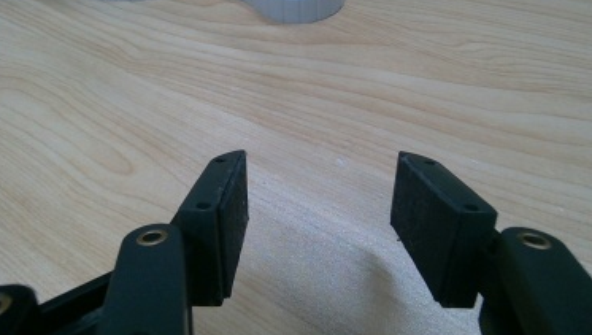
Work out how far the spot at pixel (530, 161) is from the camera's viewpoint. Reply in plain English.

Estimated at 0.140 m.

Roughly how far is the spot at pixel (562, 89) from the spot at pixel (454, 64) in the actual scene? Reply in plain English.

roughly 0.050 m

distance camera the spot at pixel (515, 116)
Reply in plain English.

It's 0.155 m away.

